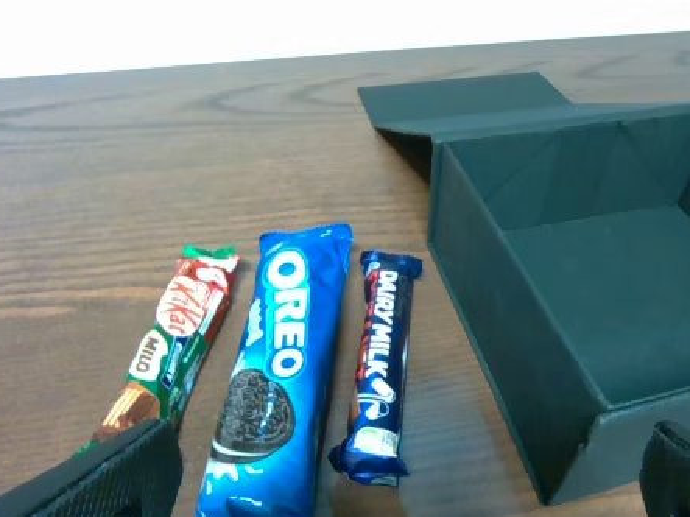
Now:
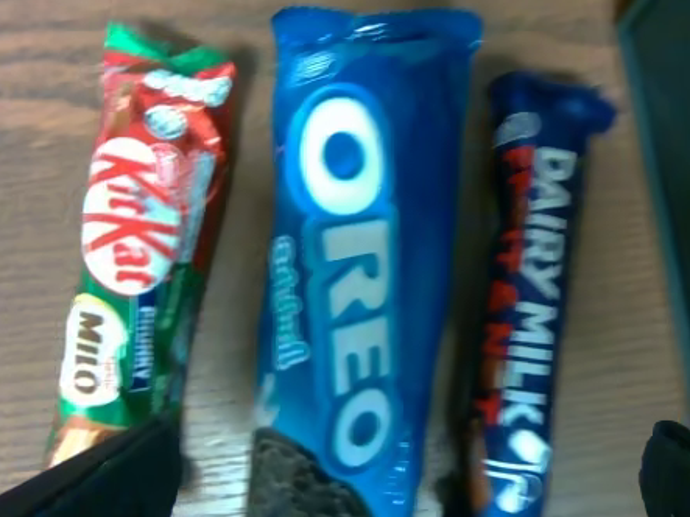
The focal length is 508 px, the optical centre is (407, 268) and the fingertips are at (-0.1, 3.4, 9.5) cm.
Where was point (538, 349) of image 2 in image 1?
[383, 343]
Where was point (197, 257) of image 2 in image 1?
[207, 334]
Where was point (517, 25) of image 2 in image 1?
[380, 246]
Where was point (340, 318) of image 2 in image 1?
[280, 321]
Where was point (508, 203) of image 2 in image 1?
[370, 293]
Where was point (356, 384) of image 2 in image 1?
[285, 346]
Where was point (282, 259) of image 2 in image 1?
[255, 305]
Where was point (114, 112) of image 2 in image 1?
[182, 269]
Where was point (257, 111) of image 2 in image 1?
[246, 283]
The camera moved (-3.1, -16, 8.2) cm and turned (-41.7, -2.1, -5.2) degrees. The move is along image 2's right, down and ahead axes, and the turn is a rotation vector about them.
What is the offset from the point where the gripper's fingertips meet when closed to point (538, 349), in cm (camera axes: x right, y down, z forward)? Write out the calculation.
Match in image 1: (383, 343)
Lens distortion: small
Corrected for the turn = (383, 343) rotated by (41.7, 2.1, 5.2) degrees = (412, -67)
Disparity in y = -67 − 349 = -416 px
Pixels from centre = -67 − 268 = -335 px
Depth = (focal length × move down − pixels from centre × move ahead) ÷ disparity = (508 × (-16) − (-335) × 8.2) ÷ (-416) = (-8128 − (-2747)) ÷ (-416) = -5381 ÷ (-416) = 12.9 cm
Right of the camera = (x − centre x) × depth ÷ focal length = (538 − 407) × 12.9 ÷ 508 = 3.3 cm
Down from the camera = (y − centre y) × depth ÷ focal length = (349 − 268) × 12.9 ÷ 508 = 2.1 cm
Offset = (right, down, depth) − fingertips = (3.3, 2.1, 12.9) − (-0.1, 3.4, 9.5) = (3.4, -1.3, 3.4) cm
If I closed now, would that point be between the fingertips? no
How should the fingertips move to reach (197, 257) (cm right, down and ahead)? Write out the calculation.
Match in image 1: (207, 334)
Lens distortion: small
Corrected for the turn = (207, 334) rotated by (41.7, 2.1, 5.2) degrees = (202, -100)
Disparity in y = -100 − 257 = -357 px
Pixels from centre = -100 − 268 = -368 px
Depth = (focal length × move down − pixels from centre × move ahead) ÷ disparity = (508 × (-16) − (-368) × 8.2) ÷ (-357) = (-8128 − (-3017.6)) ÷ (-357) = -5110.4 ÷ (-357) = 14.3 cm
Right of the camera = (x − centre x) × depth ÷ focal length = (197 − 407) × 14.3 ÷ 508 = -5.9 cm
Down from the camera = (y − centre y) × depth ÷ focal length = (257 − 268) × 14.3 ÷ 508 = -0.3 cm
Offset = (right, down, depth) − fingertips = (-5.9, -0.3, 14.3) − (-0.1, 3.4, 9.5) = (-5.8, -3.7, 4.8) cm
If I closed now, would that point be between the fingertips? no
